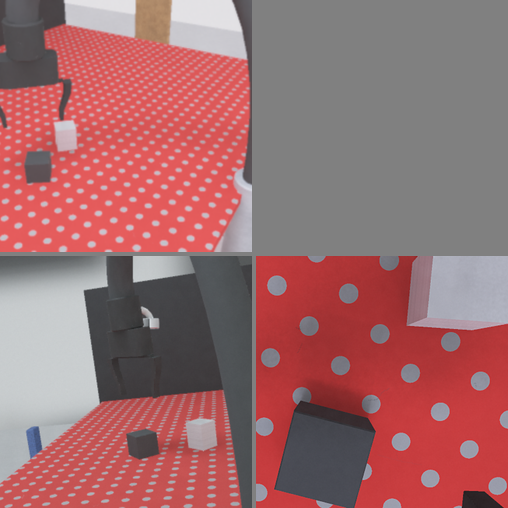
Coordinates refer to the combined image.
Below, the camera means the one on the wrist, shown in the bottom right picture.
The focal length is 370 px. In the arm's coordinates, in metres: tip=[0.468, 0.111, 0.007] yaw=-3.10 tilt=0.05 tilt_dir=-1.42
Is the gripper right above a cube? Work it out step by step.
Cube: pixel (325, 455)
Spot straight below the gripper: (327, 450)
Gap right in the picture ≈ -0.001 m
Gap up in the picture ≈ -0.003 m
Picture right, in the arm's axes = (cos(yaw), sin(yaw)) = (cos(-3.10), sin(-3.10)) = (-0.999, -0.042)
Picture up, in the arm's axes = (-sin(yaw), cos(yaw)) = (0.042, -0.999)
Move = gap right × picture right + gap up × picture up = -0.001 × (-0.999, -0.042) + (-0.003) × (0.042, -0.999) = (0.001, 0.003) m
Target = tip + move = (0.468, 0.111) + (0.001, 0.003) = (0.469, 0.114) m
Length of the move = √(0.001² + 0.003²) = 0.003 m
Lined up (within 0.02 m)? 0.003 < 0.02, so yes
